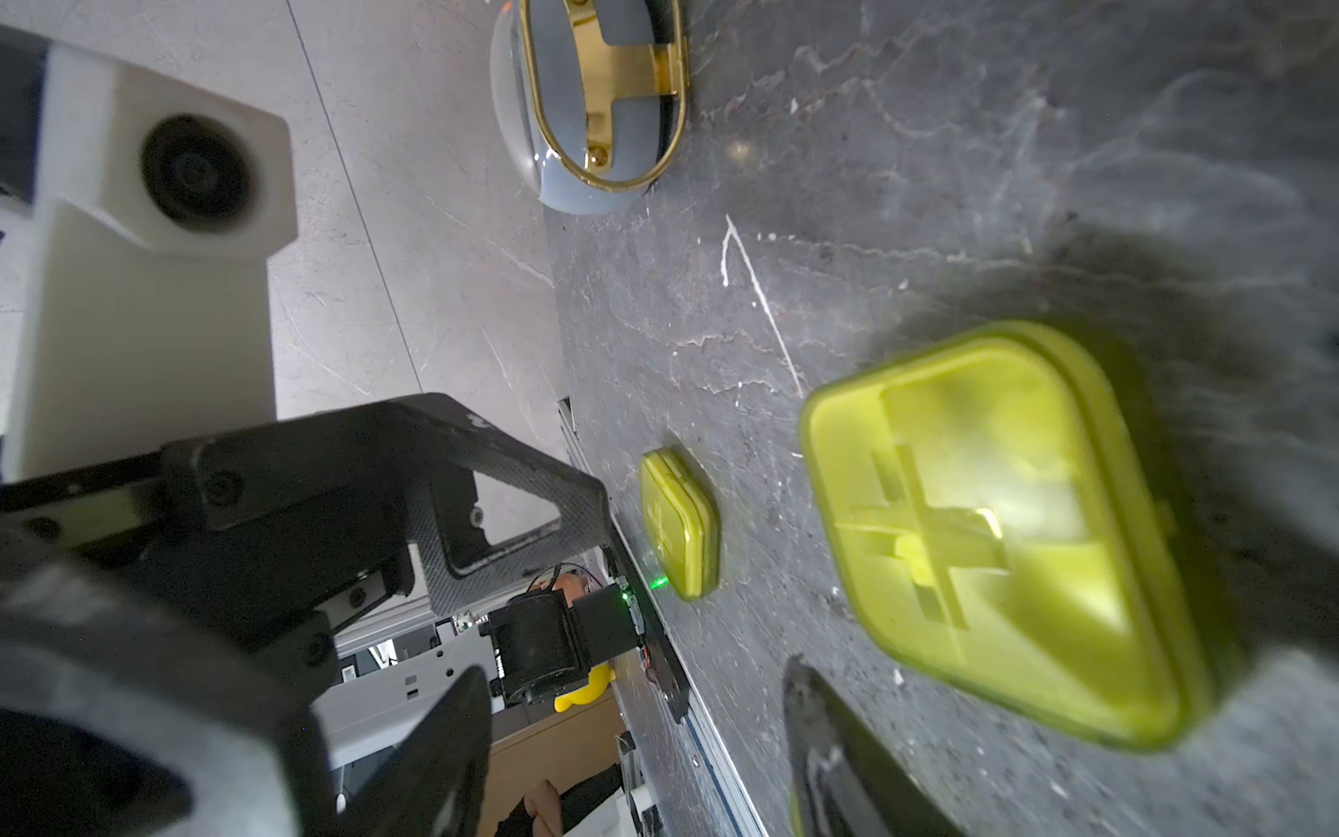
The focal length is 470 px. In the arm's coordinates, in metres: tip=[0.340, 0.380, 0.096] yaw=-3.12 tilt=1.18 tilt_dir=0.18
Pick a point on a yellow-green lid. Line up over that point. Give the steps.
Yellow-green lid: at (997, 521)
Where the gripper would land: (893, 579)
Error right in the picture ≈ 0.013 m
Error up in the picture ≈ 0.031 m
Picture right, in the arm's axes = (cos(yaw), sin(yaw)) = (cos(-3.12), sin(-3.12)) = (-1.000, -0.022)
Picture up, in the arm's axes = (-sin(yaw), cos(yaw)) = (0.022, -1.000)
Move = error right · picture right + error up · picture up = 0.013 · (-1.000, -0.022) + 0.031 · (0.022, -1.000) = (-0.012, -0.031) m
Goal = tip + move = (0.340, 0.380) + (-0.012, -0.031) = (0.328, 0.349) m
Distance to move = √((-0.012)² + (-0.031)²) = 0.033 m
Already lined up (within 0.02 m)? 0.033 ≥ 0.02, so no
